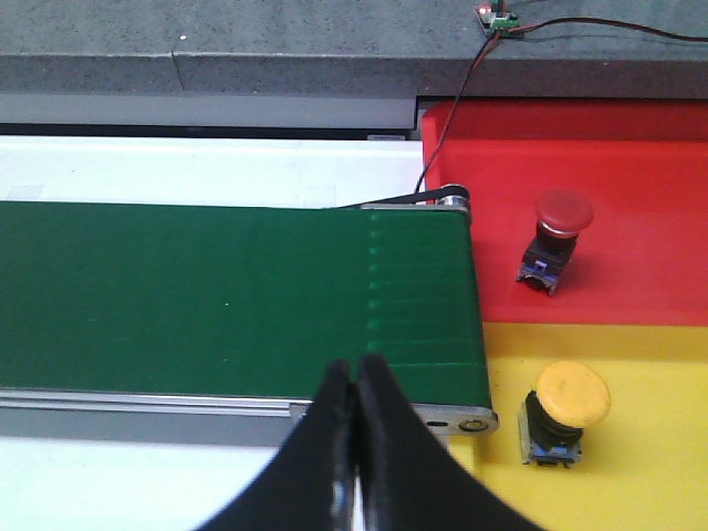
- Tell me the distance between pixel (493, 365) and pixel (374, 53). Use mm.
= 284
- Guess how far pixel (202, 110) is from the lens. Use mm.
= 544
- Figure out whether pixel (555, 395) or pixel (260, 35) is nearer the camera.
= pixel (555, 395)
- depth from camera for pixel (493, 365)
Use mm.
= 386
